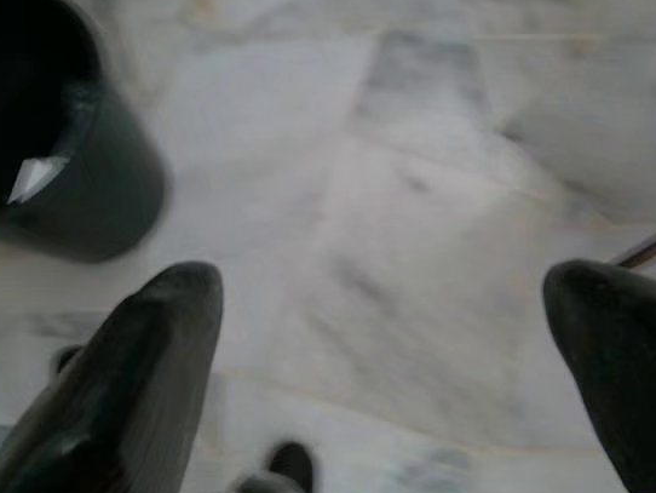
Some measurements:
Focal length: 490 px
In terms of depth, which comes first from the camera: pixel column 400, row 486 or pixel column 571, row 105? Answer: pixel column 400, row 486
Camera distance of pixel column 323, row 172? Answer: ~28.4 in
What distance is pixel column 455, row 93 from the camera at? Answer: ~30.2 in
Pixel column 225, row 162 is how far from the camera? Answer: ~29.2 in
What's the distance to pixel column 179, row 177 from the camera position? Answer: ~29.1 in
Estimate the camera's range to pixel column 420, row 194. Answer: ~28.0 in
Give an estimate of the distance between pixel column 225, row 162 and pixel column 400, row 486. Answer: ~20.2 in
